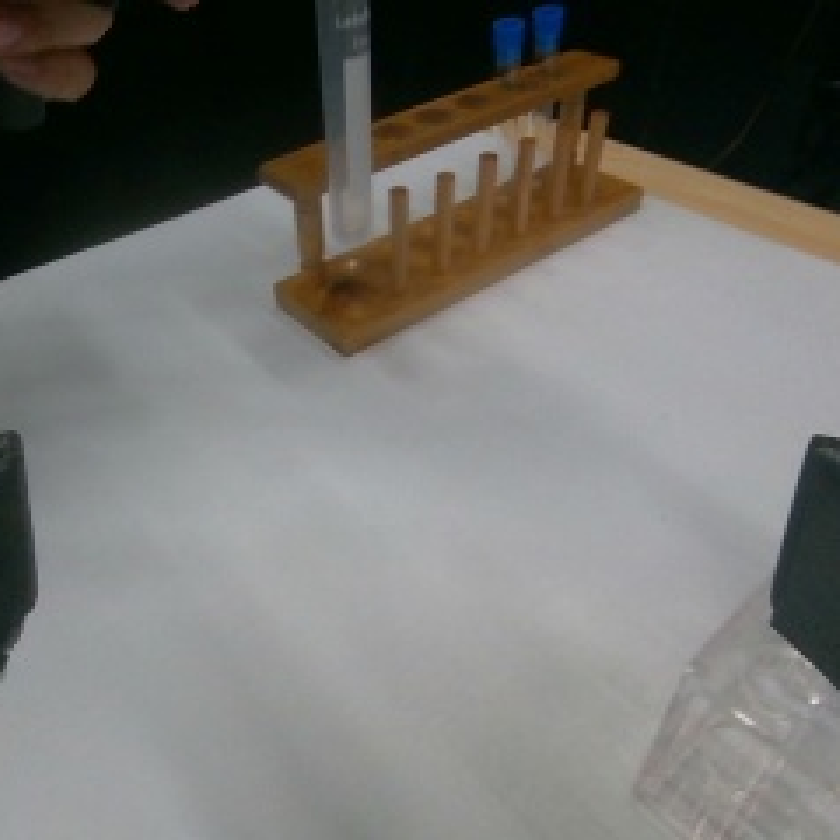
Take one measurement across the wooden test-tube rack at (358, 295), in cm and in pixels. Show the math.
Real span ≈ 10.5 cm
Edge pixels: (419, 105), (485, 286)
Span in pixels = sqrt((485 - 419)^2 + (286 - 105)^2) = 193 px
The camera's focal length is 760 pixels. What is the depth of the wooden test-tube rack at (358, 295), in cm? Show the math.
Depth = focal length * real span / span in pixels = 760 * 10.5 / 193 = 41.3 cm
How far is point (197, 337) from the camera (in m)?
0.42
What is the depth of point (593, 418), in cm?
34.9
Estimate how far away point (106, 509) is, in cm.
33.0
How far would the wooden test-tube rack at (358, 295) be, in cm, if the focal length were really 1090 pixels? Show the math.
Depth = focal length * real span / span in pixels = 1090 * 10.5 / 193 = 59.3 cm
